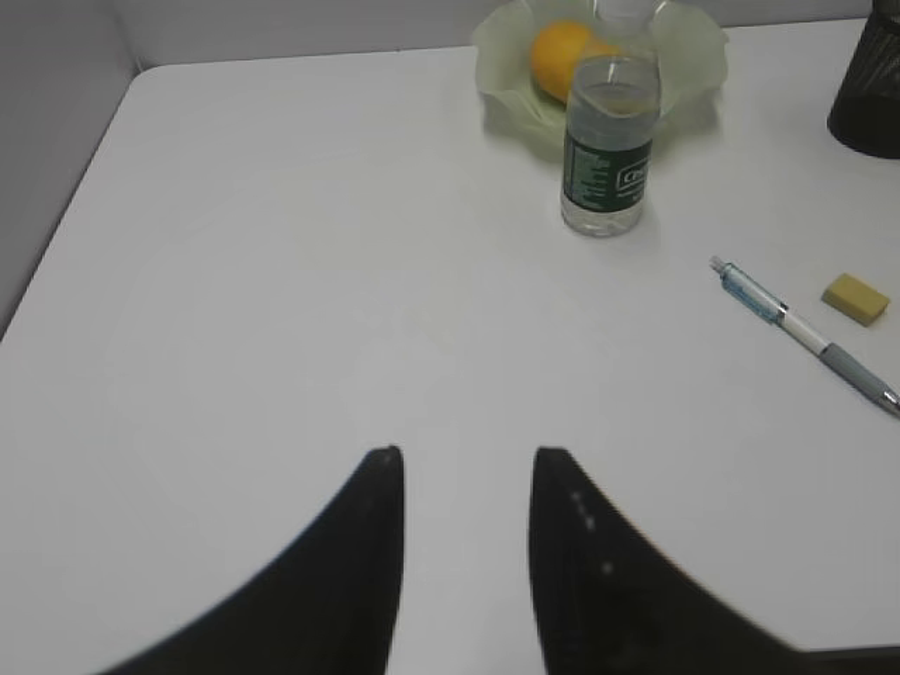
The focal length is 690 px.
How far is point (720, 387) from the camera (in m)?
0.412
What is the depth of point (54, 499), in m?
0.387
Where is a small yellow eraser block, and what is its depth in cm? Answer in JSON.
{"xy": [851, 296], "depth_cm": 44.0}
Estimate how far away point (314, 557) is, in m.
0.083
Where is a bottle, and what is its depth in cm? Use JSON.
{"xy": [613, 97], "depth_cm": 42.5}
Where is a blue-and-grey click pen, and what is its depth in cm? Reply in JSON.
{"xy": [738, 284], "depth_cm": 45.6}
